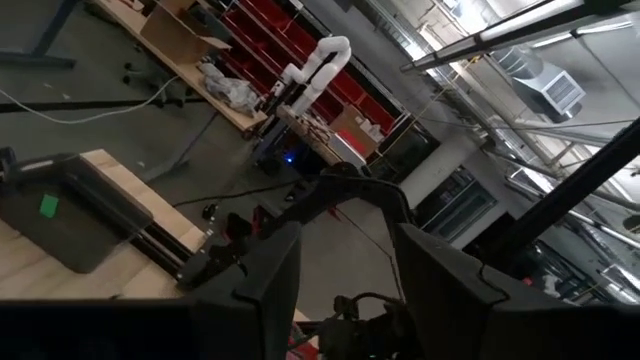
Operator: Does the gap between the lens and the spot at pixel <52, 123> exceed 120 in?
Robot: No
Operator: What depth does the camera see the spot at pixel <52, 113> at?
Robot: 2095 mm
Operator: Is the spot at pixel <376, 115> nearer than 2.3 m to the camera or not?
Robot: No
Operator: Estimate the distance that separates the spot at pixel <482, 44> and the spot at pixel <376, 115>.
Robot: 1979 mm
